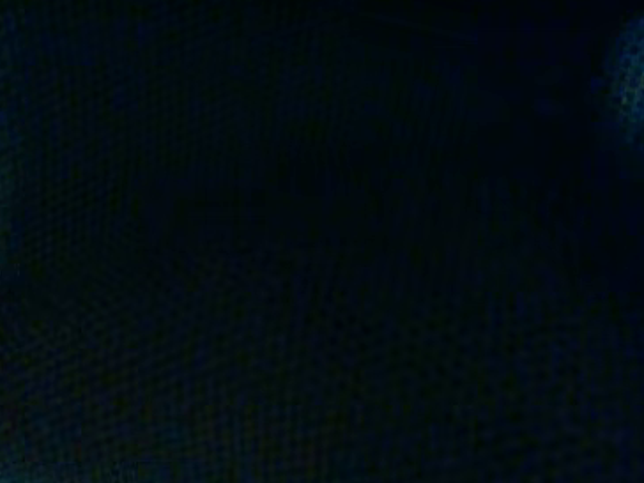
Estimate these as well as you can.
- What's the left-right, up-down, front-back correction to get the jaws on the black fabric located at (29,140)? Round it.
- left by 0.02 metres, then up by 0.06 metres, then back by 0.01 metres
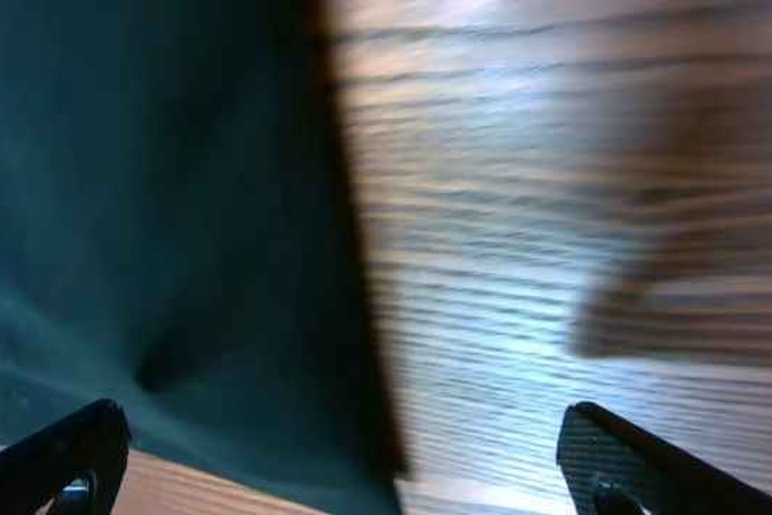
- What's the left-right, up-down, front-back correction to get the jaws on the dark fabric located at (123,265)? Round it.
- left by 0.07 metres, then up by 0.01 metres, then forward by 0.06 metres
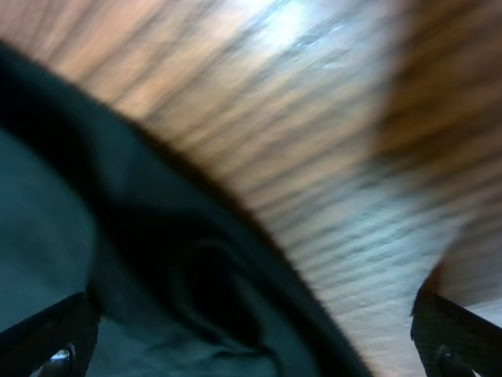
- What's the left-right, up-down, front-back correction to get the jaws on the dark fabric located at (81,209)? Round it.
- left by 0.06 metres, then up by 0.02 metres, then forward by 0.02 metres
